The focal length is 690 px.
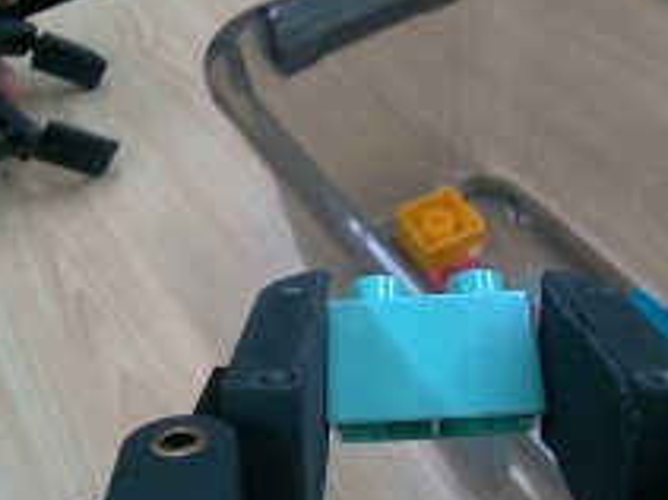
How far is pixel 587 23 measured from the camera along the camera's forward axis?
28.4 cm

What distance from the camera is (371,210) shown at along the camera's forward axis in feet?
1.17

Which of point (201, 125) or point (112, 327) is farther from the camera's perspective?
point (201, 125)

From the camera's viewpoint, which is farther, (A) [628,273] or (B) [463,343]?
(A) [628,273]

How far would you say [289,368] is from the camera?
0.07 metres

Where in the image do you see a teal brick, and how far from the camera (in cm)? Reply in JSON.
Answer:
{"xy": [432, 362], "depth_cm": 9.4}

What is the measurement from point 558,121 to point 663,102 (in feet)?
0.20

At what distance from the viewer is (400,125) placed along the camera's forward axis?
332 millimetres

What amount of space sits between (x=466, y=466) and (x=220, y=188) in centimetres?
20.8

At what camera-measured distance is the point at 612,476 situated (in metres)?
0.07

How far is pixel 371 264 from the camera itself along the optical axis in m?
0.18

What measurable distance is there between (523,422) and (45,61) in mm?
417

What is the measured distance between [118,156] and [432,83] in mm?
195

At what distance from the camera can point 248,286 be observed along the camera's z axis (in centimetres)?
34.4

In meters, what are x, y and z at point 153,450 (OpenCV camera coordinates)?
(-0.017, 0.019, 0.066)

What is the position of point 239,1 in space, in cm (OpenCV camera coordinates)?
(-6.7, -17.7, 50.6)

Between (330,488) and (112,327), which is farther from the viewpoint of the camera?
(112,327)

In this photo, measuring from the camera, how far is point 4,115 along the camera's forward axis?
357mm
